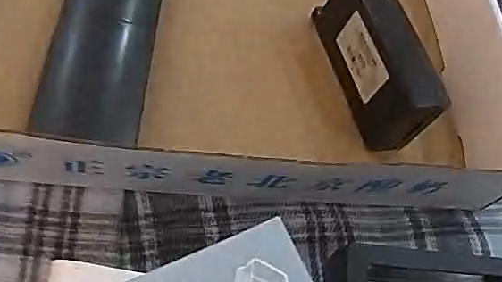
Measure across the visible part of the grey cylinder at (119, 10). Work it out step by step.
Physical size ≈ 3.5 cm
Endpoints: (64, 0), (158, 17)
Size in pixels = √((158 − 64)² + (17 − 0)²) = 96 px
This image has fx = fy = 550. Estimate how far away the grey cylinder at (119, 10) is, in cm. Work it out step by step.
Distance = focal length × physical size / size in pixels = 550 × 3.5 / 96 = 20.1 cm
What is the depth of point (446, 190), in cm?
17.6
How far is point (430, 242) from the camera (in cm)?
18.7
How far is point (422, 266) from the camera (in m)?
0.15
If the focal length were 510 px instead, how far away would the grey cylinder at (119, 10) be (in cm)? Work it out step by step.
Distance = focal length × physical size / size in pixels = 510 × 3.5 / 96 = 18.6 cm
